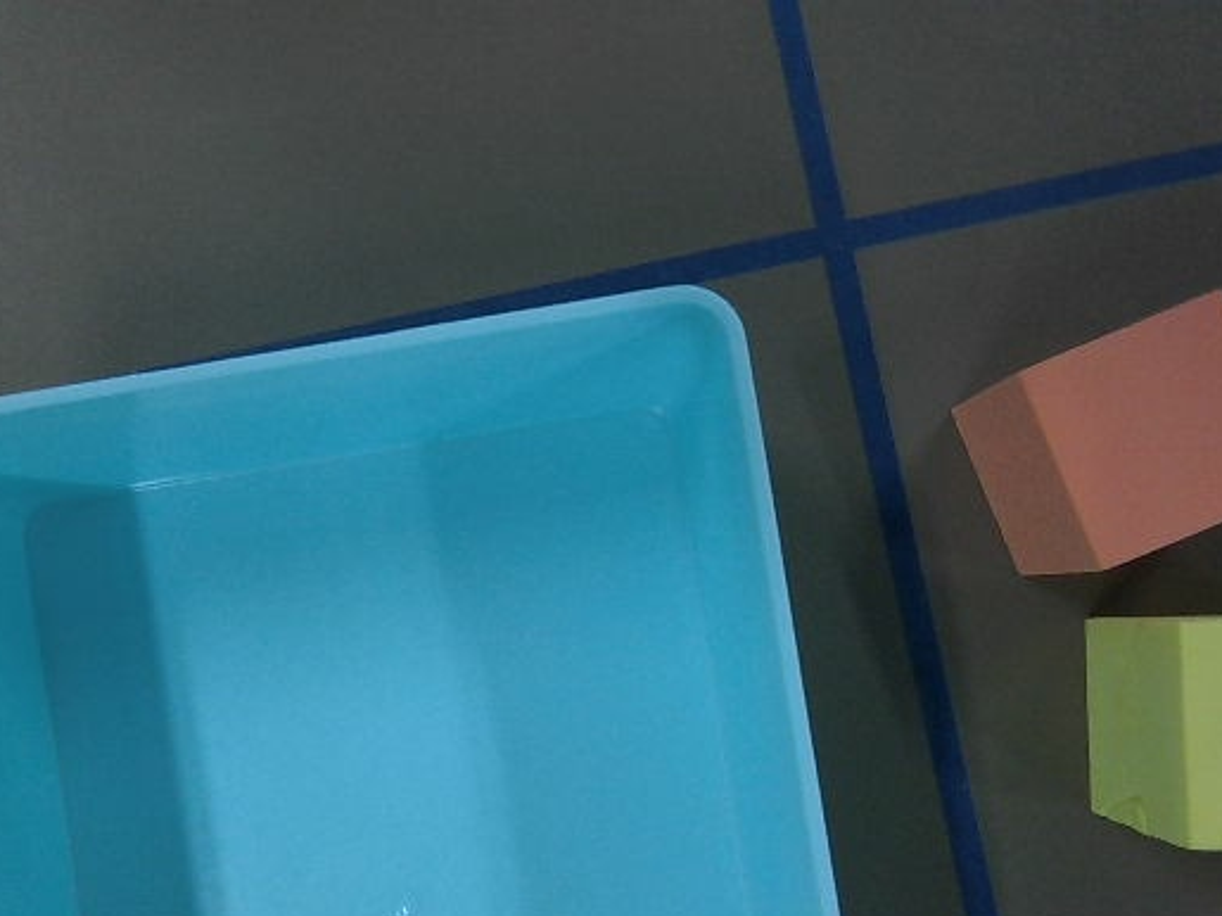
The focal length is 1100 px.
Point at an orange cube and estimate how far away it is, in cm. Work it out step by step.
Pixel: (1135, 440)
Edges: (1086, 346), (1169, 542)
Size in the image = √((1169 - 1086)² + (542 - 346)²) = 213 px
Actual size ≈ 6.0 cm
Distance = focal length × actual size / size in the image = 1100 × 6.0 / 213 = 31.0 cm
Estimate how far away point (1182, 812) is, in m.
0.311
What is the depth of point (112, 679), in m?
0.371
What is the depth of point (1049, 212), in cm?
36.8
